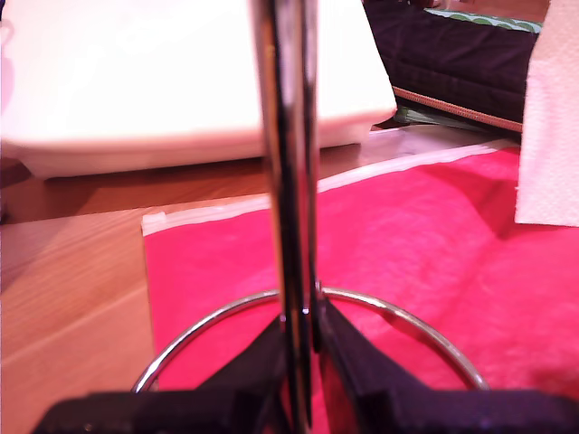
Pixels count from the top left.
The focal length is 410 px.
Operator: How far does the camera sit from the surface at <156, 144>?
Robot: 8.9 in
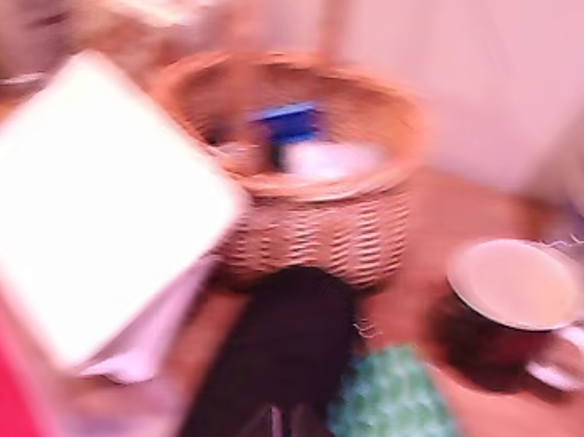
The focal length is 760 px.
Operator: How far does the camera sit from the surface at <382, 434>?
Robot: 17.5 in
